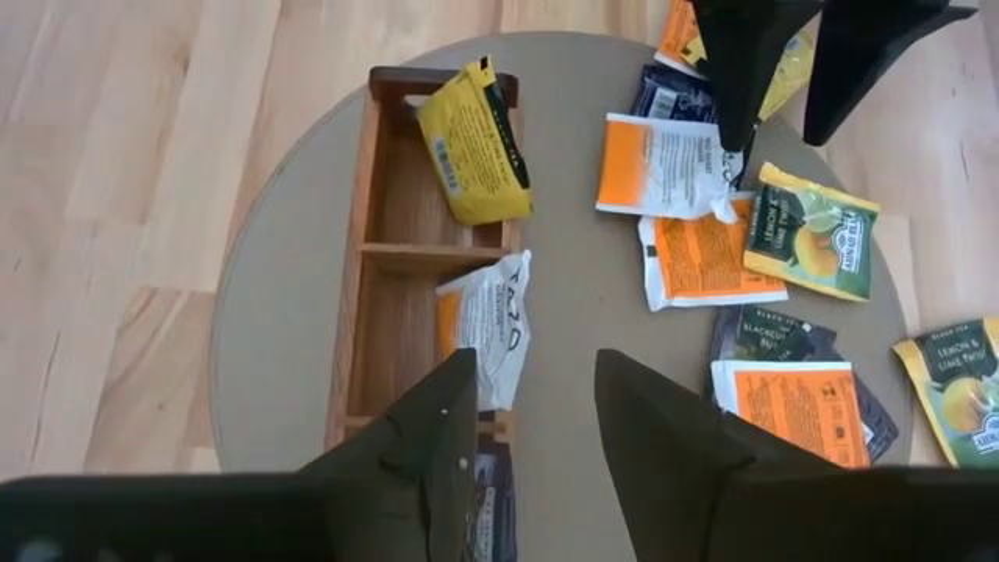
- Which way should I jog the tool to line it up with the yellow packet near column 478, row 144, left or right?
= left
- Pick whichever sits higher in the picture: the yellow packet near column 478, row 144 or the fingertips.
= the yellow packet near column 478, row 144
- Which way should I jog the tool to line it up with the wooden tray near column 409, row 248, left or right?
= left
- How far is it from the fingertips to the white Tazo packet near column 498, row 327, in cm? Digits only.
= 9.6
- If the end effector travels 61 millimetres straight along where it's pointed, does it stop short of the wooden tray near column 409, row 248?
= yep
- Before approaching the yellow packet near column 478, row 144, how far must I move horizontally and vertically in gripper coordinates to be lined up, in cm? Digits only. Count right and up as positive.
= (-1.8, 3.5)
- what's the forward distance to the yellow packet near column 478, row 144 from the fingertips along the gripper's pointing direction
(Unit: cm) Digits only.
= 13.3
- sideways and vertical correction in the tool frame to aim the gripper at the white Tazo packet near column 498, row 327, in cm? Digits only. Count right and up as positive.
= (-0.9, -3.3)
